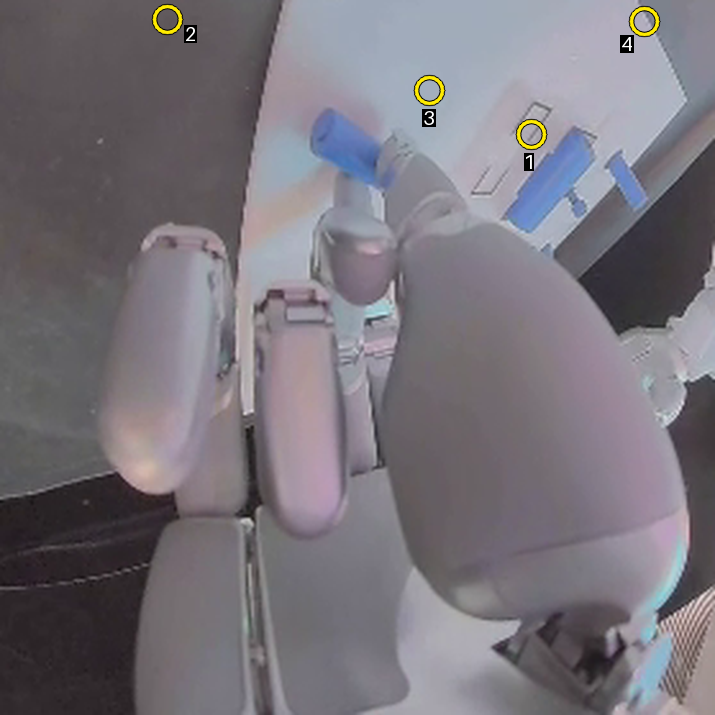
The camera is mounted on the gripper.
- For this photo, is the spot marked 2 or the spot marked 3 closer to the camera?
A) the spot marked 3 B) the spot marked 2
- B
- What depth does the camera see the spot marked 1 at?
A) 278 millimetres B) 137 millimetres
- B
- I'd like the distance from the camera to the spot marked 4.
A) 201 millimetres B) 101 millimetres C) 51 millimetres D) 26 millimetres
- B
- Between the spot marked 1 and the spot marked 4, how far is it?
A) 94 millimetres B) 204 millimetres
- A
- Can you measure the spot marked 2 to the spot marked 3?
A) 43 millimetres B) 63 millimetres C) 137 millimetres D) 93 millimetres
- D
